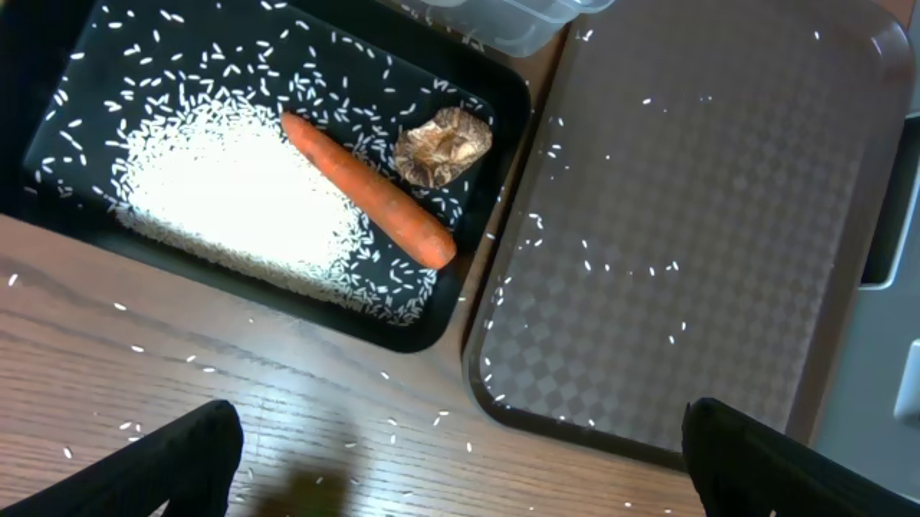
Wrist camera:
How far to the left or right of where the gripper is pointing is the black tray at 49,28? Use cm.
23 cm to the left, approximately.
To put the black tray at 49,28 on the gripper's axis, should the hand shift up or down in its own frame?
Go up.
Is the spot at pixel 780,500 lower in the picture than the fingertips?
Yes.
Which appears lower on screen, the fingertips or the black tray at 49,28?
The fingertips are lower in the image.
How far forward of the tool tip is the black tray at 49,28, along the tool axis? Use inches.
Looks like 8 in.
